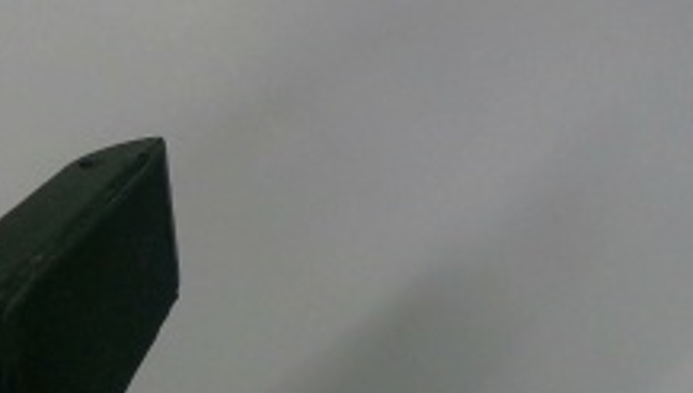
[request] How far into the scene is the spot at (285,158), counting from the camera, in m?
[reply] It's about 0.176 meters away.
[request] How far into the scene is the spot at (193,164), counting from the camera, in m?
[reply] It's about 0.179 meters away.
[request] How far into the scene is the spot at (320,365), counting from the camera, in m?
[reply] It's about 0.151 meters away.
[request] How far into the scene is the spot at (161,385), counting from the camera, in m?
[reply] It's about 0.153 meters away.
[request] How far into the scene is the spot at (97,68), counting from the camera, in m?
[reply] It's about 0.198 meters away.
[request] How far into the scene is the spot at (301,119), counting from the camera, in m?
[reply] It's about 0.181 meters away.
